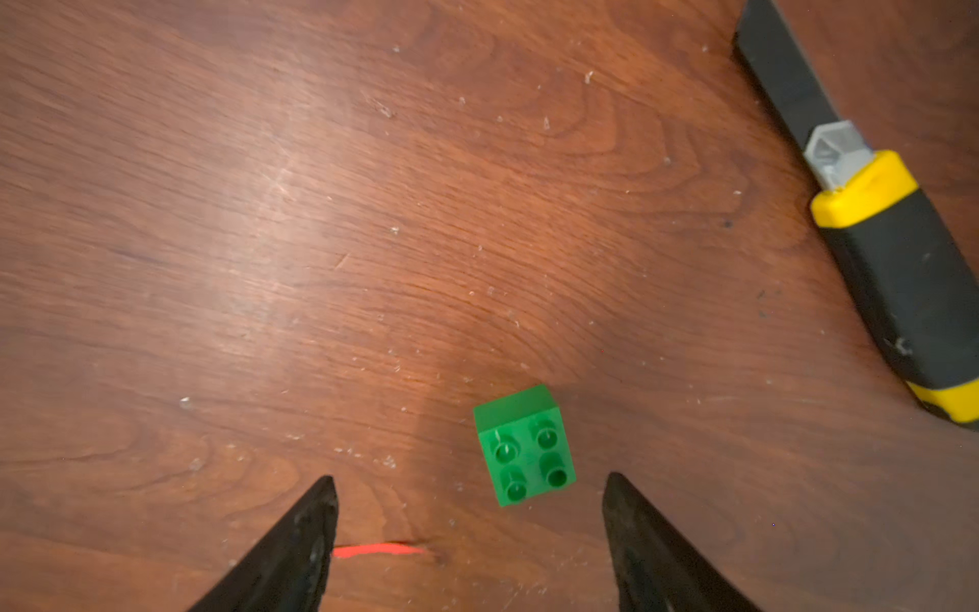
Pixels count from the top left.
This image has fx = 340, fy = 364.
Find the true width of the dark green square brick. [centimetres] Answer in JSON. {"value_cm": 3.0}
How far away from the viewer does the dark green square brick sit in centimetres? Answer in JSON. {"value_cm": 12.4}
